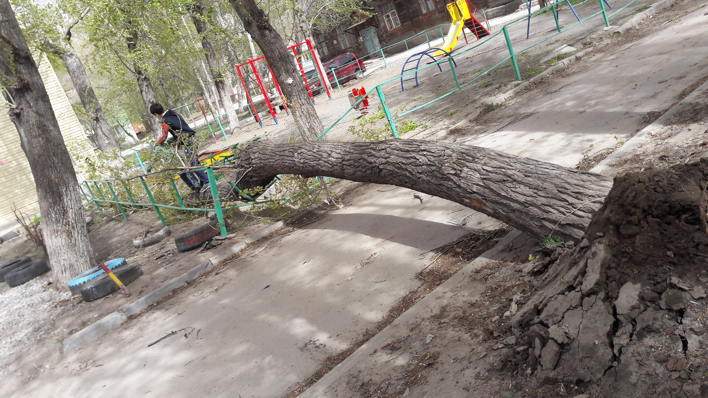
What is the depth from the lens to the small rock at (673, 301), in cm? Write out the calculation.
Edge pixels: (663, 300), (686, 300)
True size parallel to the image plane ≈ 9.4 cm
Size in the image = 686 - 663 = 23 px
Focal length ≈ 450 px
Depth = focal length · true size / size in the image = 450 · 9.4 / 23 = 183.9 cm
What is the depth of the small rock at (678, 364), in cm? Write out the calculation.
Edge pixels: (665, 364), (687, 364)
True size parallel to the image plane ≈ 8.5 cm
Size in the image = 687 - 665 = 22 px
Depth = focal length · true size / size in the image = 450 · 8.5 / 22 = 173.9 cm
